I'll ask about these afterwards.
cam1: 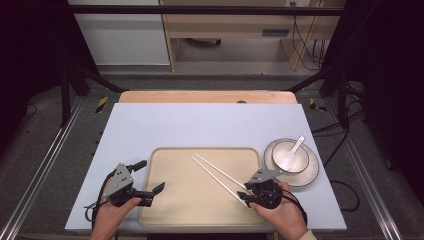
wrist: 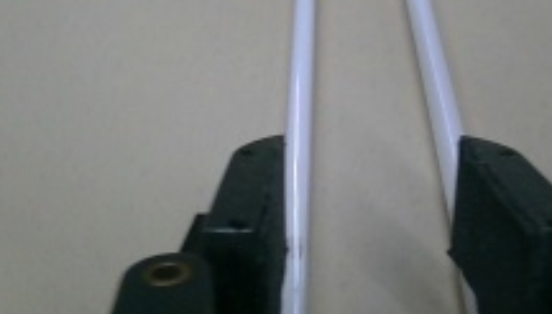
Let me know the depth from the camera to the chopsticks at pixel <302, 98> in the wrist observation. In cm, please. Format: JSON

{"value_cm": 15.4}

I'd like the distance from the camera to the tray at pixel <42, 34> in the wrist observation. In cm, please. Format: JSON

{"value_cm": 17.5}

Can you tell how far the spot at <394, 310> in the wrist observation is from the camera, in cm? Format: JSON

{"value_cm": 12.9}

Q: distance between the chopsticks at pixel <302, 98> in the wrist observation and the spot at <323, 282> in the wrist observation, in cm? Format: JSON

{"value_cm": 5.1}

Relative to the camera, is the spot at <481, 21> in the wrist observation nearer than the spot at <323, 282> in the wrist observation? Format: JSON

{"value": false}

